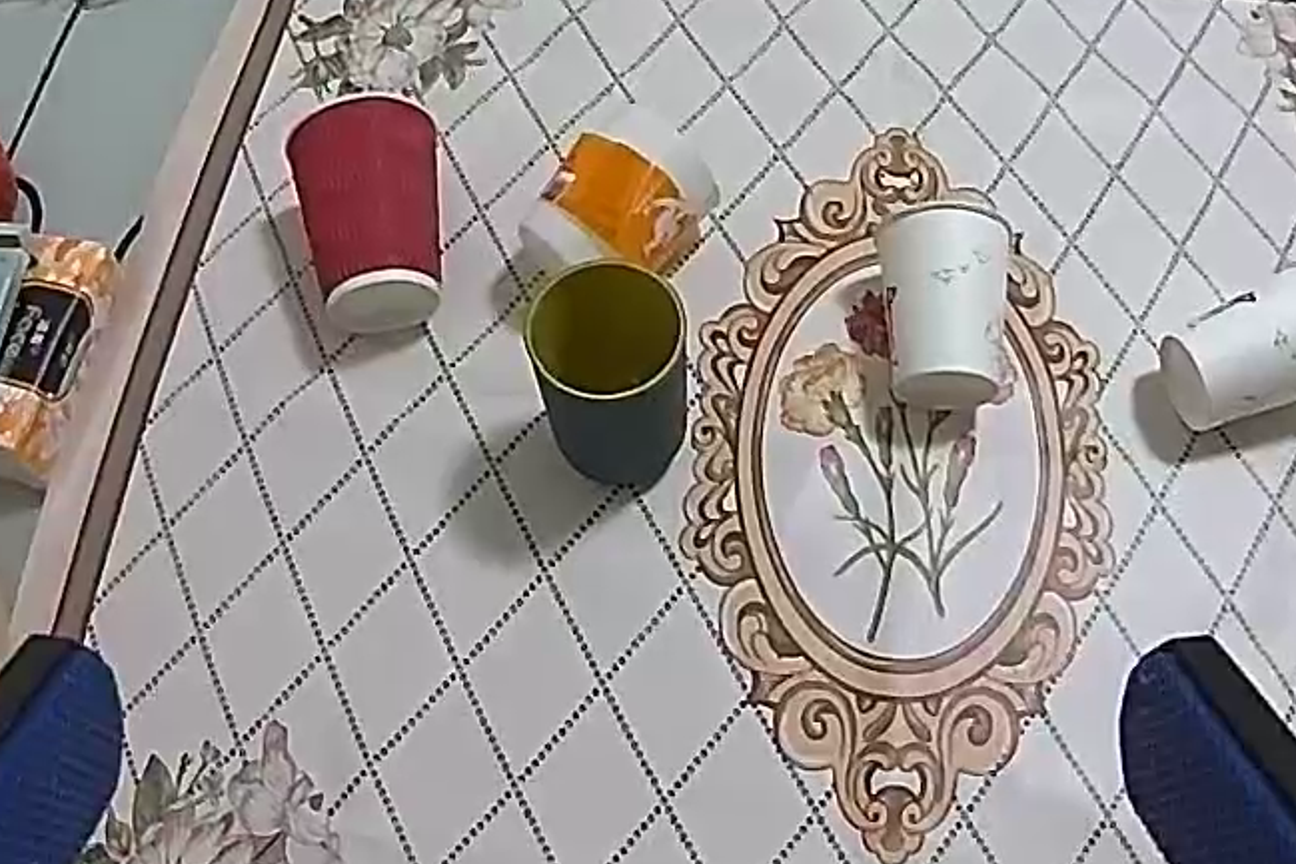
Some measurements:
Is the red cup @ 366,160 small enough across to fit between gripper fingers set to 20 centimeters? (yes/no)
yes
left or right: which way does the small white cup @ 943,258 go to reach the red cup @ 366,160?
left
